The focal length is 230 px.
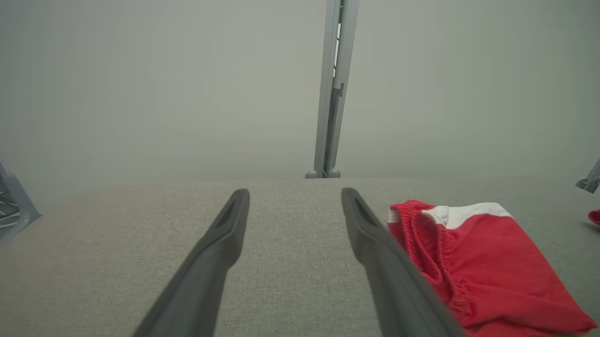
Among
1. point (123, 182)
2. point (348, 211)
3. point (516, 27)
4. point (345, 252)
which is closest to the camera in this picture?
point (348, 211)

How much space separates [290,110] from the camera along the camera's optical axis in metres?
0.66

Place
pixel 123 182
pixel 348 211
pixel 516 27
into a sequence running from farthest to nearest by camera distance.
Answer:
1. pixel 123 182
2. pixel 516 27
3. pixel 348 211

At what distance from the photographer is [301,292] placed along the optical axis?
222 mm

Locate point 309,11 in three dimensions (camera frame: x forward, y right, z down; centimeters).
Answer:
(55.6, 2.3, -37.3)

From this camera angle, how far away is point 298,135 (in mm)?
697

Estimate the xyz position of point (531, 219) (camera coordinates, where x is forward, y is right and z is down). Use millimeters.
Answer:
(344, 362, 79)

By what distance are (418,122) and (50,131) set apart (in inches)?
42.42

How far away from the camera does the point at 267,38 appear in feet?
1.88

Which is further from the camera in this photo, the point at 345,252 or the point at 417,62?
the point at 417,62

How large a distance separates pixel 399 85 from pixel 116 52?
0.74 meters

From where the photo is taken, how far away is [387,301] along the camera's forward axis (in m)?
0.06

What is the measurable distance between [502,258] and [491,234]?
2.5cm

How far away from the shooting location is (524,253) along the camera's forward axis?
22.0 centimetres

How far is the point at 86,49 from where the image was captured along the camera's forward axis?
0.55 metres

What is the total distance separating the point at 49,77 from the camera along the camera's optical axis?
1.856ft

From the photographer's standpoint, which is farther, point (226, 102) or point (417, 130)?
point (417, 130)

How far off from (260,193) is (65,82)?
63.1cm

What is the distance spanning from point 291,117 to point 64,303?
579 mm

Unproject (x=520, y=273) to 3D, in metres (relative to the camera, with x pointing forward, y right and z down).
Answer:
(0.211, 0.215, 0.102)

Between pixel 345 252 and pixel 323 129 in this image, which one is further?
pixel 323 129

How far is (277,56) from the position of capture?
0.59 m

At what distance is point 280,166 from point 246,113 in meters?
0.19
